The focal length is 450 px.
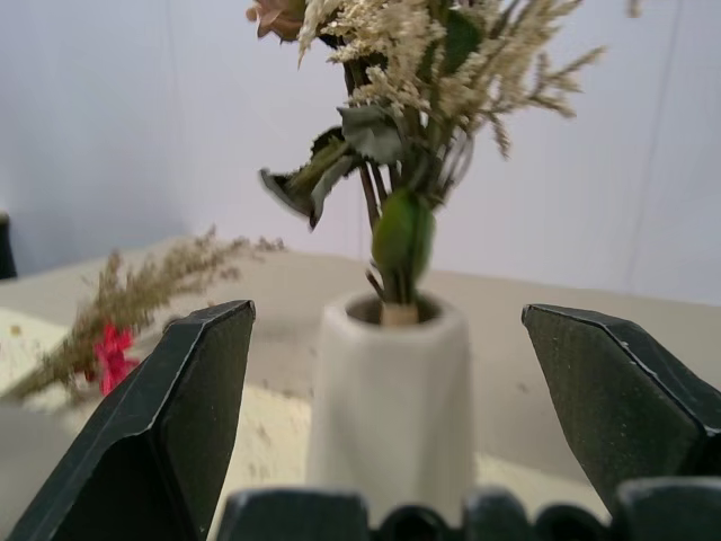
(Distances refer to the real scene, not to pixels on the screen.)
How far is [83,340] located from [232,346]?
12.65 inches

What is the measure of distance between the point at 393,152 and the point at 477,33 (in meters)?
0.040

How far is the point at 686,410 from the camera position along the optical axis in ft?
0.197

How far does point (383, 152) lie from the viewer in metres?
0.120

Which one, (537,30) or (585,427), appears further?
(537,30)

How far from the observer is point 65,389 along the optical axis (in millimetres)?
343

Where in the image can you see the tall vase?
(390, 395)

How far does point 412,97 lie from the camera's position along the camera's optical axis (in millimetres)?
117

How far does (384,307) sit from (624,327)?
2.94 inches

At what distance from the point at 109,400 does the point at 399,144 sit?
0.092 meters

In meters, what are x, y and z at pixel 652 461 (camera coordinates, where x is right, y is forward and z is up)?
(0.044, 0.065, -0.029)

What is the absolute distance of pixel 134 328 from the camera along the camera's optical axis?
15.04 inches

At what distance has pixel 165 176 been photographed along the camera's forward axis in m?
0.871

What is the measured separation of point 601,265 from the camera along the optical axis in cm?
56.9

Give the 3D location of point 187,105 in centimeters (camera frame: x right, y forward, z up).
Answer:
(-30.3, 80.7, 29.6)

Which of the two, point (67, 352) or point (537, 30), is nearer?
point (537, 30)

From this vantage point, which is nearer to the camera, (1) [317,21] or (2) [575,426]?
(2) [575,426]

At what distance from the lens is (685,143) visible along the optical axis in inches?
19.70
